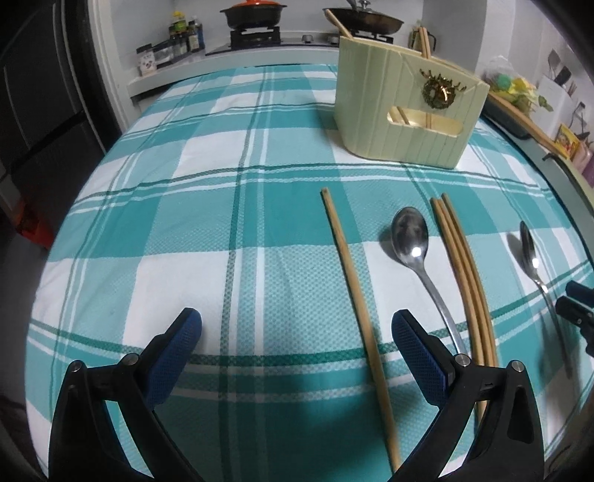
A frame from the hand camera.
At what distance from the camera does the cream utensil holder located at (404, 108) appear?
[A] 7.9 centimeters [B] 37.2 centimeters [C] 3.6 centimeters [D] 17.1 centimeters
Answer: [D] 17.1 centimeters
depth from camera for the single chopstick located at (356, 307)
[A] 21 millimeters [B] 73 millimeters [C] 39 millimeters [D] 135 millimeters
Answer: [D] 135 millimeters
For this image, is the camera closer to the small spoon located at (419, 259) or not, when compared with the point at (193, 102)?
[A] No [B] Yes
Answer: [B] Yes
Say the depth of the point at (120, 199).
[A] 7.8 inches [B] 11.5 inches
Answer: [A] 7.8 inches
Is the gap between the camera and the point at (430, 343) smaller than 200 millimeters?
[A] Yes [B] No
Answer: [A] Yes
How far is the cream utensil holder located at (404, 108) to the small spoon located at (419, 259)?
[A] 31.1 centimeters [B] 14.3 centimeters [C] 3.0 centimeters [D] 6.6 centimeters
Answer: [B] 14.3 centimeters
